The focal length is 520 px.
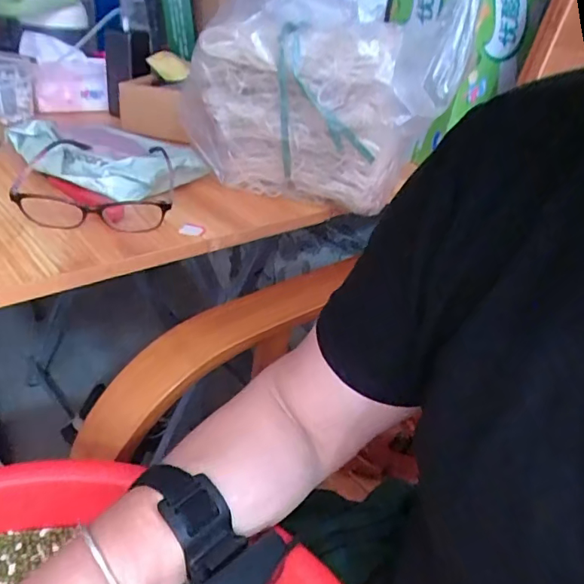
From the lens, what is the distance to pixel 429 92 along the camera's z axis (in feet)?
1.784

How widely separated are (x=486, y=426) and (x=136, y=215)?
39.1 cm

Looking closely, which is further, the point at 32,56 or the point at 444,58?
the point at 32,56

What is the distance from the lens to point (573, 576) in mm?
196

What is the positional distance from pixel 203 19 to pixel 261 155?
0.488 meters

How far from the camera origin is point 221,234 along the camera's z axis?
0.508 meters

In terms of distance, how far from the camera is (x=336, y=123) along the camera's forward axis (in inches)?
21.05

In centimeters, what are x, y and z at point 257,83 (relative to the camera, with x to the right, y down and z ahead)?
(-3.7, -22.2, 54.6)

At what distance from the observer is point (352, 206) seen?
0.588m

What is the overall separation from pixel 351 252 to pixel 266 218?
657 millimetres

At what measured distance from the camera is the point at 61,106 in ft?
2.668

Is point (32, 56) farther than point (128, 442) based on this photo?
Yes

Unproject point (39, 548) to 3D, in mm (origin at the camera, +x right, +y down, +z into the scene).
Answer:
(-199, 202, 404)

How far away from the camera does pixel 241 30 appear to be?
510mm

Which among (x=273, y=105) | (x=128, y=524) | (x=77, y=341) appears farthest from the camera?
(x=77, y=341)

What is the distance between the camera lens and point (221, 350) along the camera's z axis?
0.528 m

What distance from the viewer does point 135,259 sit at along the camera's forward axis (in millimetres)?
450

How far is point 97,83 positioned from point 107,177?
1.309 feet

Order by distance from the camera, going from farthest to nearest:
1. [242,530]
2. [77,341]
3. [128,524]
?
[77,341]
[242,530]
[128,524]

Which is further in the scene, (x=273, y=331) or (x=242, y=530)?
(x=273, y=331)

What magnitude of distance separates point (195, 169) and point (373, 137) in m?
0.202

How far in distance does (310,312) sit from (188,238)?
0.593 feet

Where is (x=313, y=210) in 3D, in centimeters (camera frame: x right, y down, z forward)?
(2.5, -9.2, 58.4)
